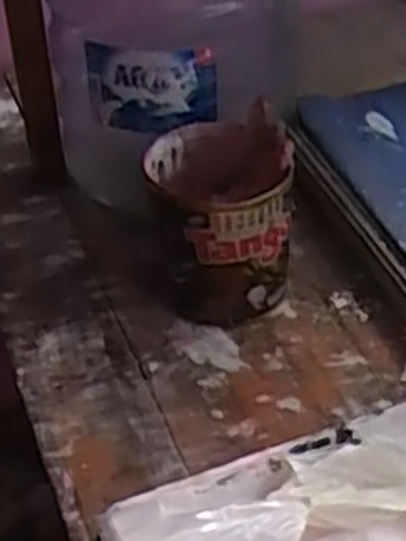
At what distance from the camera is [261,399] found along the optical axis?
0.943 metres

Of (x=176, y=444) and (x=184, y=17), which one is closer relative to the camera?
(x=176, y=444)

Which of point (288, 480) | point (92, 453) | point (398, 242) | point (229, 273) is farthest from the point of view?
point (398, 242)

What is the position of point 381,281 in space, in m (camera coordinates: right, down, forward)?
(0.193, 0.012, 1.036)

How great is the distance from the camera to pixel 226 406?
36.99 inches

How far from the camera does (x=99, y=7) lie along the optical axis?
1.060 metres

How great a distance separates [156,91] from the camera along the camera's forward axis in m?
1.027

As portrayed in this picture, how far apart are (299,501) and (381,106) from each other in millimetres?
721

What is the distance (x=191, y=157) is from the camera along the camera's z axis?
3.439 feet

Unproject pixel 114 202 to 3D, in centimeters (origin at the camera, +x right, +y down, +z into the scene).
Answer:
(-10.6, -8.0, 117.0)

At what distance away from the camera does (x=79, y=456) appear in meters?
0.892

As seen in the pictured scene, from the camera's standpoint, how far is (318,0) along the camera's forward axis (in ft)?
4.521

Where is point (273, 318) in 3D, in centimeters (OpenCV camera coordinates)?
(7.5, 5.1, 103.4)

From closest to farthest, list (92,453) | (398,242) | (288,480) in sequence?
(288,480) → (92,453) → (398,242)

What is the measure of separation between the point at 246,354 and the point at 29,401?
224 millimetres

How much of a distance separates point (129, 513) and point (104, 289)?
39.8 centimetres

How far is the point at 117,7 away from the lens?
1026 mm

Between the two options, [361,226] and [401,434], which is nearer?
[401,434]

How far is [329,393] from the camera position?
37.51 inches

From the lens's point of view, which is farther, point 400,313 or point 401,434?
point 400,313

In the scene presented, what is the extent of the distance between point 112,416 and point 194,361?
0.350ft

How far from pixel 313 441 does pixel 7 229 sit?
0.562m

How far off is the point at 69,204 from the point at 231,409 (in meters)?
0.391
